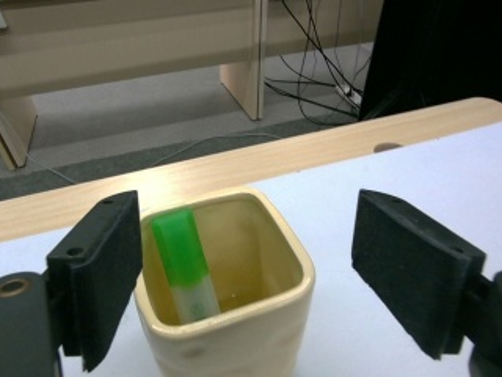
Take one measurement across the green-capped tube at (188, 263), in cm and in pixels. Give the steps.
Real size ≈ 2.2 cm
Endpoints: (165, 271), (204, 259)
Apparent size = √((204 - 165)² + (271 - 259)²) = 41 px
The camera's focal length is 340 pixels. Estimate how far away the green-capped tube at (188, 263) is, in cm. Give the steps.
Distance from the camera = focal length × real size / apparent size = 340 × 2.2 / 41 = 18.2 cm
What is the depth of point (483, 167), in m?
0.413
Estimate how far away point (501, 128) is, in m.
0.479
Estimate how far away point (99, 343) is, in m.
0.073
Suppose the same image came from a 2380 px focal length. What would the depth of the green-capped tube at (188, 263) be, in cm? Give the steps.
Distance from the camera = focal length × real size / apparent size = 2380 × 2.2 / 41 = 127.7 cm
